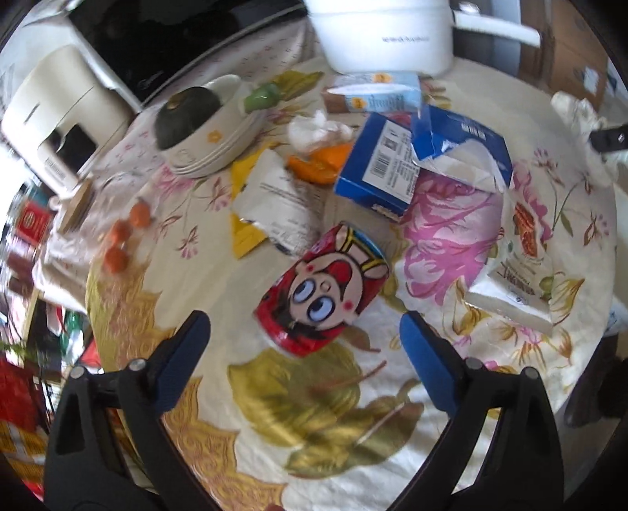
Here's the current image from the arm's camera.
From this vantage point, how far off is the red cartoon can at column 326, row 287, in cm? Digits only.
13.2
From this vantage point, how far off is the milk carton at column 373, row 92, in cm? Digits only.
22.3
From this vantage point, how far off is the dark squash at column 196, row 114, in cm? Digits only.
23.4
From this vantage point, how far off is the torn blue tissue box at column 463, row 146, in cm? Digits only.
15.6
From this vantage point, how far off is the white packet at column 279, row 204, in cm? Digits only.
18.8
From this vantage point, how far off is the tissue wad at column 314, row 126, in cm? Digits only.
22.0
